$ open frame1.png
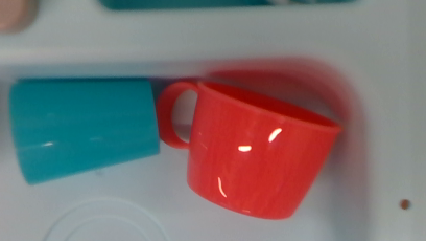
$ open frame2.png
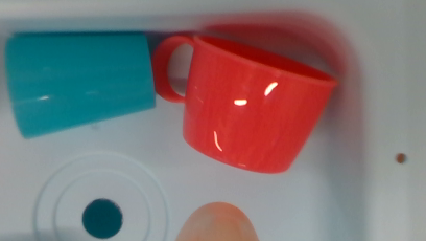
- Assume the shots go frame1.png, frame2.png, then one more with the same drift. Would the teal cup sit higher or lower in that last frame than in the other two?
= higher
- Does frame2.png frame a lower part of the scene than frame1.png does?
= yes
